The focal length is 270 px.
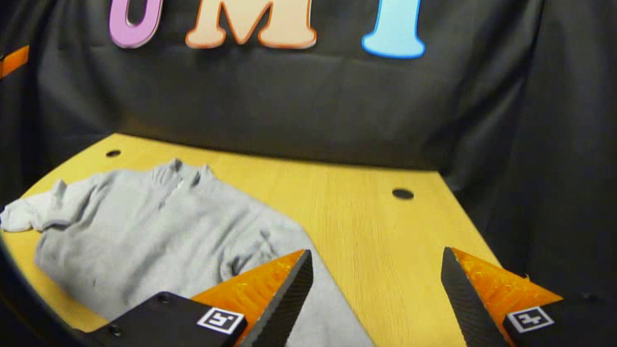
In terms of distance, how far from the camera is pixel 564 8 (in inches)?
14.40

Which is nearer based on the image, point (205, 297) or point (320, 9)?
point (205, 297)

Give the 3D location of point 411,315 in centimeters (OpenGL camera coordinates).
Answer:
(12.6, -23.6, -31.1)

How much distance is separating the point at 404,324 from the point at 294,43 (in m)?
0.712

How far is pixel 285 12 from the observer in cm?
58.0

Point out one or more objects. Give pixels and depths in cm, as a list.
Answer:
- grey garment (161, 232): 39.2 cm
- wooden table (379, 232): 48.4 cm

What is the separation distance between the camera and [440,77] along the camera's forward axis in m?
0.592

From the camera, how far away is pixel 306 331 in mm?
290

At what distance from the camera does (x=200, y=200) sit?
1.801 ft

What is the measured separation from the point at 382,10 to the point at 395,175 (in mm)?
506

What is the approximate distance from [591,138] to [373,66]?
0.640 metres

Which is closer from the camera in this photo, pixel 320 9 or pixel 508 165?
pixel 320 9

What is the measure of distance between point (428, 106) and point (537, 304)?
2.174 ft

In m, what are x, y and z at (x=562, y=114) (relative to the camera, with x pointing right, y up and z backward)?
(0.687, 0.165, -0.471)

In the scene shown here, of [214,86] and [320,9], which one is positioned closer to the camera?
[320,9]

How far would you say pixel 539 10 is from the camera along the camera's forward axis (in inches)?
17.75

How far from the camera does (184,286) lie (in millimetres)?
340

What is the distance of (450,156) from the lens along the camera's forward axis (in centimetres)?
70.1
